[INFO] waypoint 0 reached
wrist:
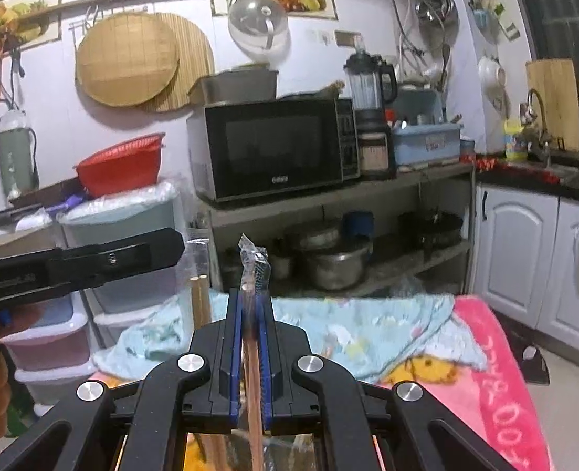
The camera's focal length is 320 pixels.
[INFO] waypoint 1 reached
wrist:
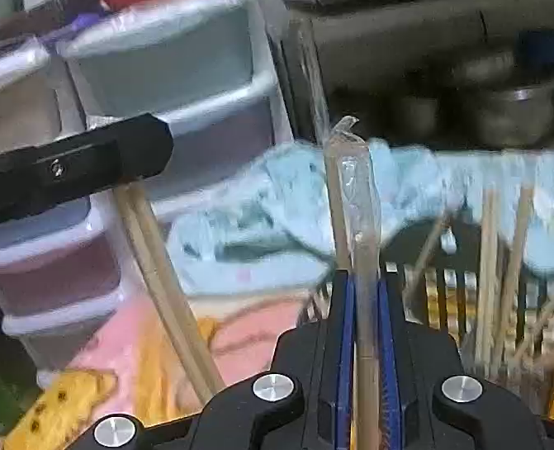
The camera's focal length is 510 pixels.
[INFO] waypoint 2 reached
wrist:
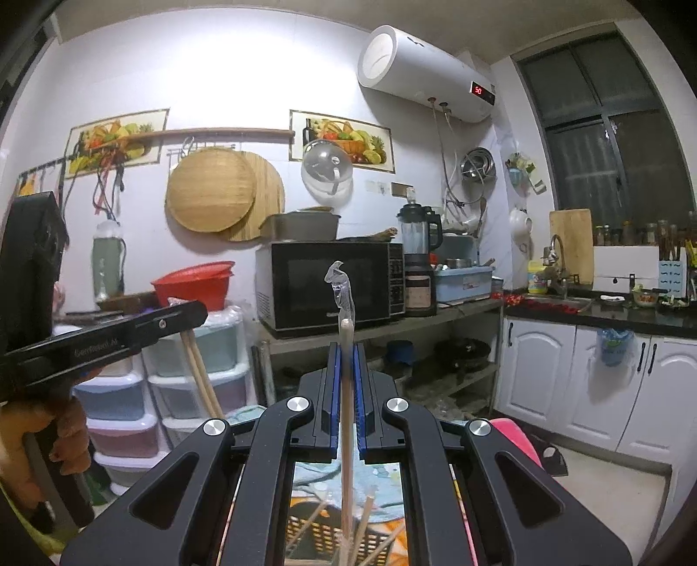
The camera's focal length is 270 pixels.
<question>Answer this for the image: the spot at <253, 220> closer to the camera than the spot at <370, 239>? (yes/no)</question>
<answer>No.</answer>
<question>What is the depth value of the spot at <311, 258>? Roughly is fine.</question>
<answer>78 cm.</answer>
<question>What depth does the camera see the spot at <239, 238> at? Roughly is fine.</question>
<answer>101 cm.</answer>
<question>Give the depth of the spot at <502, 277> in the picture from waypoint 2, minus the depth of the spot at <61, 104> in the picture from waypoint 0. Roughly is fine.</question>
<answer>62 cm.</answer>
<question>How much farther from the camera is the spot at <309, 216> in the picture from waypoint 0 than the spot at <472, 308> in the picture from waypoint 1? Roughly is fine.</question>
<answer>103 cm.</answer>
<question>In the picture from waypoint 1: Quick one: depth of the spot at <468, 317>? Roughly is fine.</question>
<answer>35 cm.</answer>
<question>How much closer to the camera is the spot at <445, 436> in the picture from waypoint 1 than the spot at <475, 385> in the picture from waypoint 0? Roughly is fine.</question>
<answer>35 cm.</answer>
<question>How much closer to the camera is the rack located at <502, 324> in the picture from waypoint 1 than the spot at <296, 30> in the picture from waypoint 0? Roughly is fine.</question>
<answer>87 cm.</answer>
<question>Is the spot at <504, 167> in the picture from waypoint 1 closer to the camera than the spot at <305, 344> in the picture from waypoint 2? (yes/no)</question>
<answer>Yes.</answer>
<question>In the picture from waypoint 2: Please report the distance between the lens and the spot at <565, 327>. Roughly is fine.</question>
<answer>91 cm.</answer>
